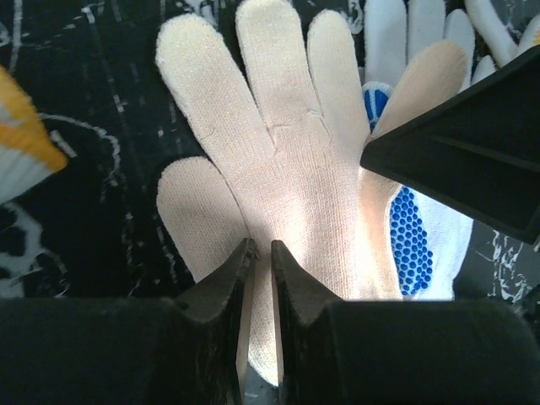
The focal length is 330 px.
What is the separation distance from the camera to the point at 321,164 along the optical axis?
6.10 inches

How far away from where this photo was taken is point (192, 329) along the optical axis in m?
0.04

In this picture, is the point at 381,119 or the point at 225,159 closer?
the point at 225,159

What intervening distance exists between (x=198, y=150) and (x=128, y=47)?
4.6 cm

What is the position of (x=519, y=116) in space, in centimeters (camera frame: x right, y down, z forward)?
(8.9, -3.1, 11.3)

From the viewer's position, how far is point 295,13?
0.490 ft

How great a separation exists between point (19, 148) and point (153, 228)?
0.173ft

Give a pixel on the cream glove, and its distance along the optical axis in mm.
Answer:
[286,169], 151 mm

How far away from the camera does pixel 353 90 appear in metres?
0.16

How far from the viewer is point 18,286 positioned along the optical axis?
0.11m

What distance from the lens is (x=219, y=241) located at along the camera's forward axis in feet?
0.47

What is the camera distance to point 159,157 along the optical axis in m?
0.13

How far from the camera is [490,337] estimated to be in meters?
0.03

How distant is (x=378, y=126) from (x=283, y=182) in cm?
5.7

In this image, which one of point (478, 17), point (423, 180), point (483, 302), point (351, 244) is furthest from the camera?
point (478, 17)

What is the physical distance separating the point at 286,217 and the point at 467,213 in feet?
0.24

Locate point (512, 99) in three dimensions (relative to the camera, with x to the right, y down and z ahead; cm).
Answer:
(8.7, -3.7, 11.4)

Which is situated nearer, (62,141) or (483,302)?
(483,302)
